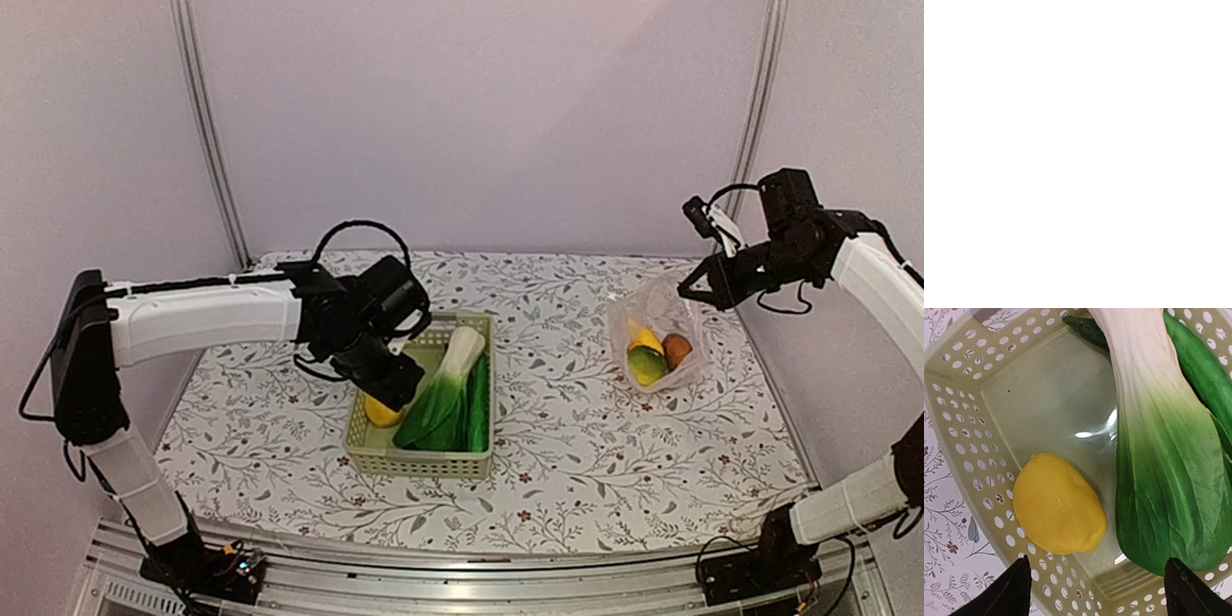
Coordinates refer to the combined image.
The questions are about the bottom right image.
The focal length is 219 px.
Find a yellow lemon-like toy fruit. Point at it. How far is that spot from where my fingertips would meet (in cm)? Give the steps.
Where the fingertips would meet: pixel (1097, 569), depth ≈ 9.4 cm
Yellow lemon-like toy fruit: pixel (1058, 512), depth ≈ 14.3 cm
Forward = object depth - fingertip depth = 14.3 - 9.4 = 4.9 cm
Right of the fingertips ≈ -2.6 cm
Down from the fingertips ≈ -1.6 cm
Total distance = √(forward² + right² + down²) = √(4.9² + (-2.6)² + (-1.6)²) = 5.8 cm
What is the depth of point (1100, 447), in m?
0.194
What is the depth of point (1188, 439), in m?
0.121
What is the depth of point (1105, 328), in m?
0.122
